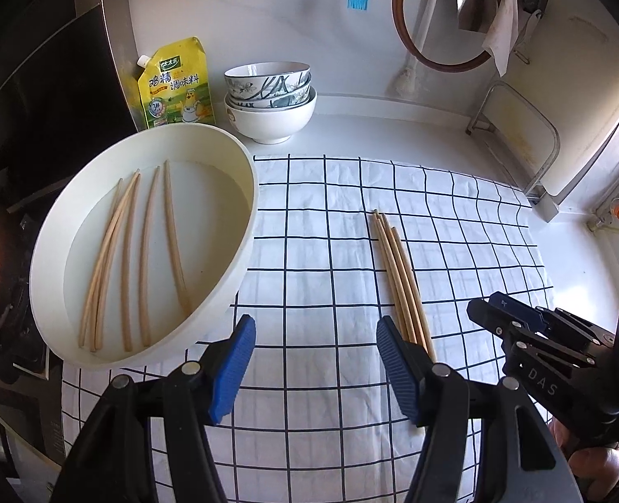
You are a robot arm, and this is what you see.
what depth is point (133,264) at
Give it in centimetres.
22.0 cm
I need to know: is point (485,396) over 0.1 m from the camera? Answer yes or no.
no
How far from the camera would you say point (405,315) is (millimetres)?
229 mm
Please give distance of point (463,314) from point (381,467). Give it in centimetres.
18.4 cm
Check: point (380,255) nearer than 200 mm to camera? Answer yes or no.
no
